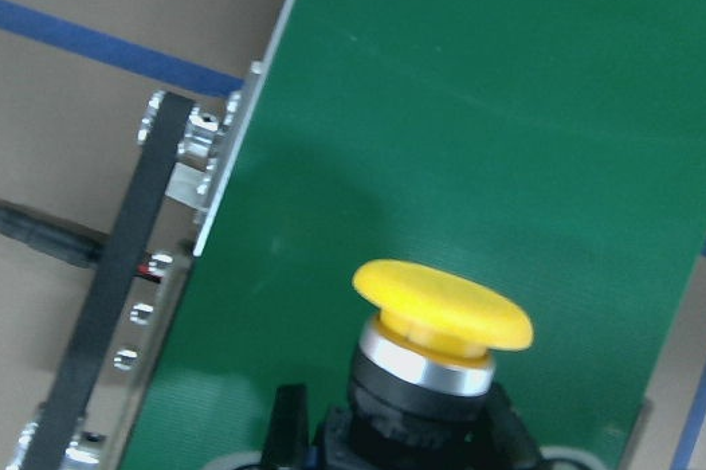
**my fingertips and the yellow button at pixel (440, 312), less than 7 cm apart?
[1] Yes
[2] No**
1

